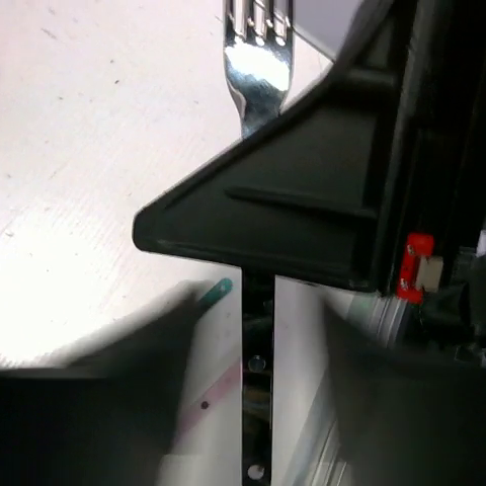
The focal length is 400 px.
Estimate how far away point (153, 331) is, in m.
0.095
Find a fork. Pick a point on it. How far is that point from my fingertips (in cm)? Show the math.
Where the fingertips would meet: pixel (257, 291), depth ≈ 14.9 cm
Fork: pixel (256, 71), depth ≈ 13.2 cm
Forward = object depth - fingertip depth = 13.2 - 14.9 = -1.7 cm
Right of the fingertips ≈ 0.0 cm
Down from the fingertips ≈ -7.5 cm
Distance = √(forward² + right² + down²) = √((-1.7)² + 0.0² + (-7.5)²) = 7.7 cm
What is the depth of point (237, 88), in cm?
13.5
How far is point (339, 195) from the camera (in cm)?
12.2
